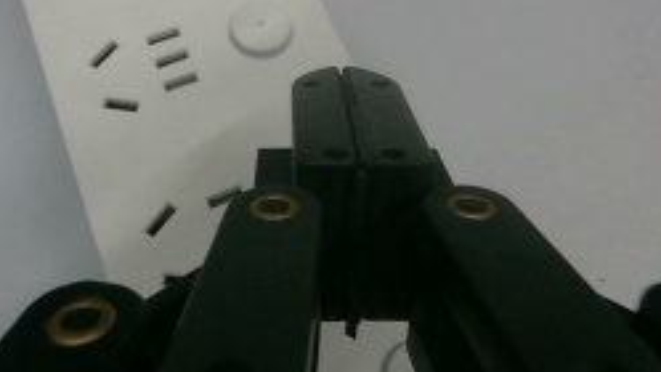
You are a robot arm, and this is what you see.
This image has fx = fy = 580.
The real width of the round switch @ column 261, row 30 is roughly 14 mm.
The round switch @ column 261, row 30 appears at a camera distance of 139 mm.
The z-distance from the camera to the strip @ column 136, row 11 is 141 mm.
